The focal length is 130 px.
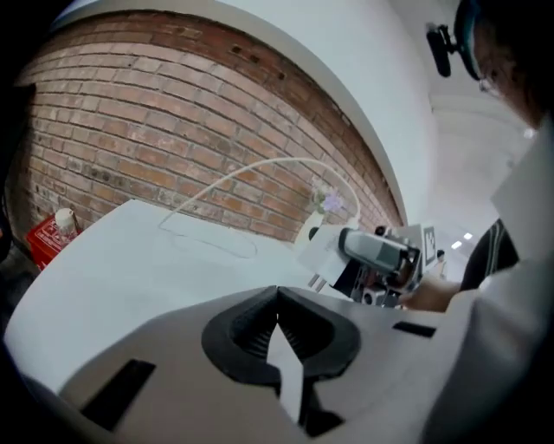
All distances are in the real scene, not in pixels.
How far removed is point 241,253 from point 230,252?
3.9cm

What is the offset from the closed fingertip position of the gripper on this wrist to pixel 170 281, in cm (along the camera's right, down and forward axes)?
(-20.9, 5.8, 8.2)

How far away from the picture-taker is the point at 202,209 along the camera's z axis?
0.45 meters

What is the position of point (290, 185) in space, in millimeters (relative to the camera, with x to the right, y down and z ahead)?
(57, -160, 557)

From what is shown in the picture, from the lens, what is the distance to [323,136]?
1.704ft

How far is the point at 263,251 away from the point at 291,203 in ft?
0.83

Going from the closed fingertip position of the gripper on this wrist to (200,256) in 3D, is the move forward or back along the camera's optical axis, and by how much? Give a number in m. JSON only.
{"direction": "forward", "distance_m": 0.188}

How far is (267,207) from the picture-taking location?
1.828 ft

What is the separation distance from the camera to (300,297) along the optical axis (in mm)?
84

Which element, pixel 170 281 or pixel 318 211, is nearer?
pixel 170 281

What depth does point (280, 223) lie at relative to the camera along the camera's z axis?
0.62m

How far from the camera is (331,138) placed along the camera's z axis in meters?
0.54

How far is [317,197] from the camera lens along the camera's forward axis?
543 mm

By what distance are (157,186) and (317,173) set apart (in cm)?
65.7

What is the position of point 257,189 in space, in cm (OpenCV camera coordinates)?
(-7.8, -12.8, 50.6)

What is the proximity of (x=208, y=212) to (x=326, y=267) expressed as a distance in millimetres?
469

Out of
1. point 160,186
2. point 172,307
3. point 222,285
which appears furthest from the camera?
point 160,186

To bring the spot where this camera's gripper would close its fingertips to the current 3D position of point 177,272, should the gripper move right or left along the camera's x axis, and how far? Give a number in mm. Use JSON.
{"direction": "left", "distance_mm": 211}

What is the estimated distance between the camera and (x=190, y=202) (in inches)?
16.49

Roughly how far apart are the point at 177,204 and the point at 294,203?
48.3 cm

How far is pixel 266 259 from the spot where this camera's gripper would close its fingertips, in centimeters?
34.5

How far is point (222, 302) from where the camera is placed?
0.07 m

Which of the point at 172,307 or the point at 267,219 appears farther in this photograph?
the point at 267,219

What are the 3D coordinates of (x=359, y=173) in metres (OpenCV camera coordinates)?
(0.513, -0.299, 0.711)

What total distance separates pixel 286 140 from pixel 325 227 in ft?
1.48

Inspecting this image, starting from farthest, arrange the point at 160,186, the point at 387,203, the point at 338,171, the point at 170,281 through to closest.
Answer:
the point at 387,203
the point at 338,171
the point at 160,186
the point at 170,281

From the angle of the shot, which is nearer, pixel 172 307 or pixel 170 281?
pixel 172 307
